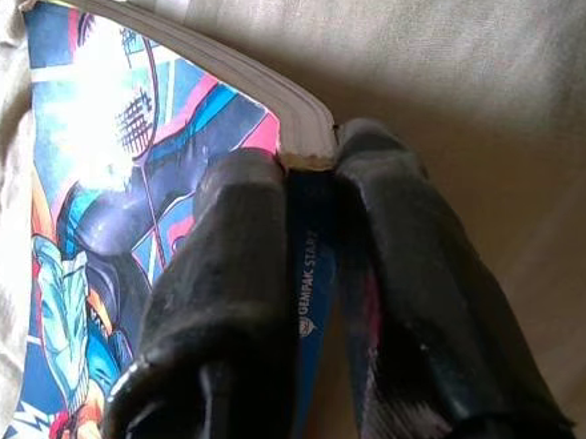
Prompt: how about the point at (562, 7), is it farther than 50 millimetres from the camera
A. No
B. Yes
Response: B

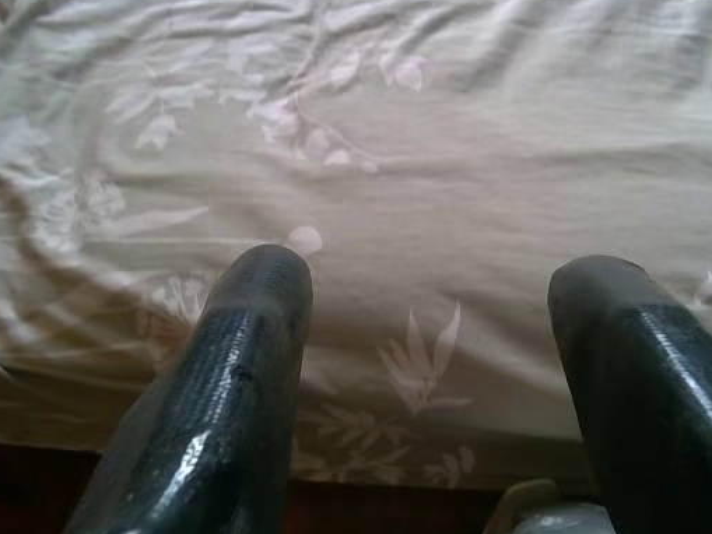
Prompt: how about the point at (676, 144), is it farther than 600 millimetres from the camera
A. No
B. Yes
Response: A

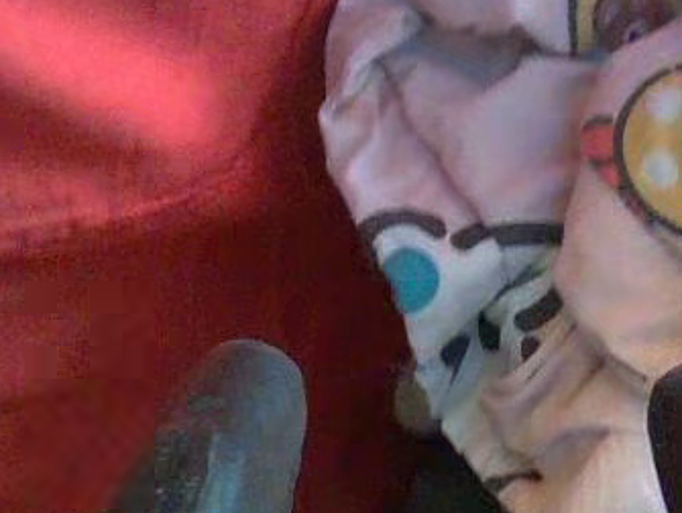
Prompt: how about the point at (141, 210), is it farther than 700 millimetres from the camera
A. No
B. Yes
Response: A

